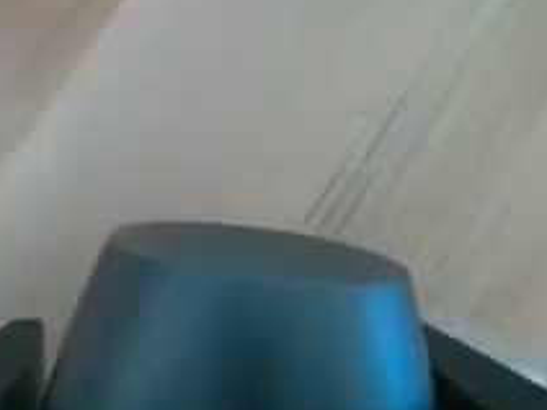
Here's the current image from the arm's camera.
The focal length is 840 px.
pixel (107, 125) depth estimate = 13 cm
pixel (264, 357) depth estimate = 7 cm
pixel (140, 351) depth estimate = 8 cm
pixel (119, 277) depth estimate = 8 cm
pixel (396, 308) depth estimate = 8 cm
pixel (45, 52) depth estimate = 13 cm
